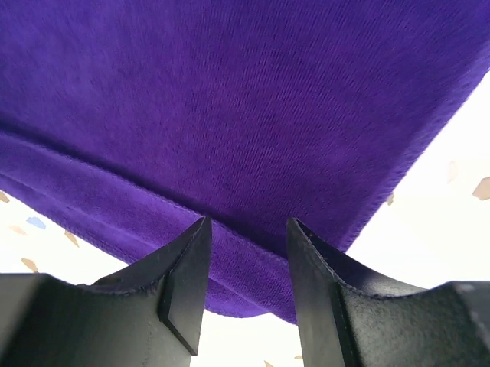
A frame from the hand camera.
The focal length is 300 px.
How far does the hand have to reach forward to get level with the purple towel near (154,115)? [centimetres] Number only.
Answer:
4.1
How far should the hand move laterally to line up with the purple towel? [centimetres]
Answer:
left: 4.6
